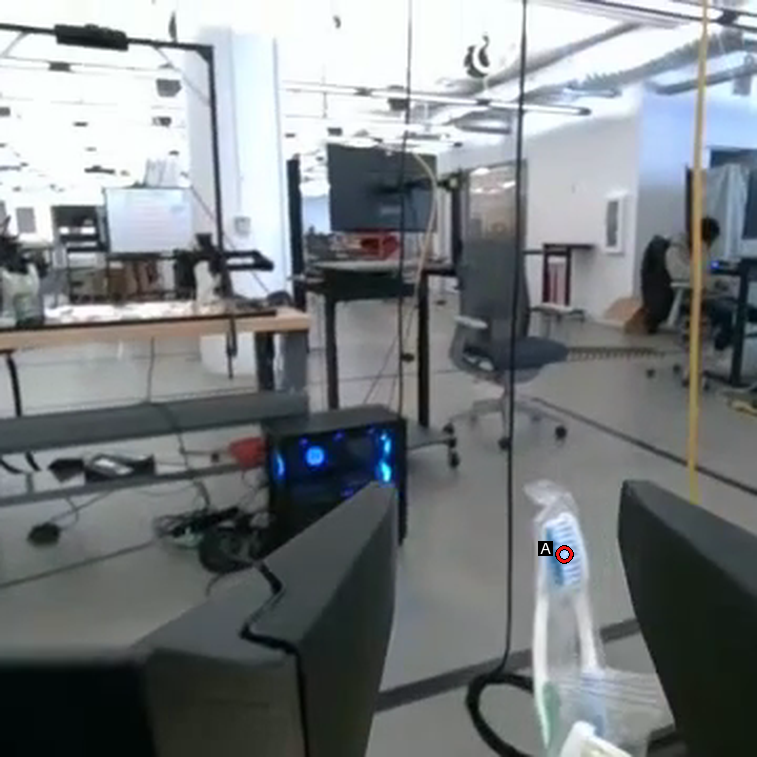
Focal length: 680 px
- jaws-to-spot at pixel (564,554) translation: right by 3.9 cm / down by 10.6 cm / forward by 14.4 cm
